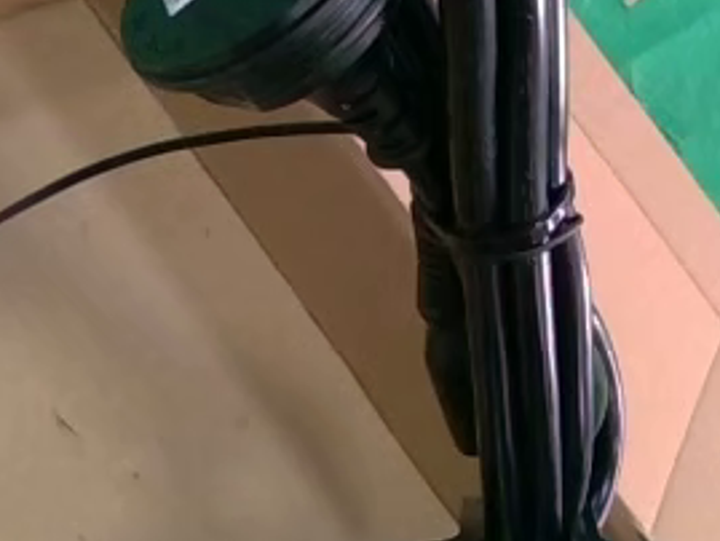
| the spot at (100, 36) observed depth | 32.8 cm. |
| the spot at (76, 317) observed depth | 28.6 cm. |
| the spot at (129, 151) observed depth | 31.5 cm. |
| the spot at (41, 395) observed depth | 27.3 cm. |
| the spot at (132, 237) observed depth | 30.5 cm. |
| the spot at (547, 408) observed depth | 12.6 cm. |
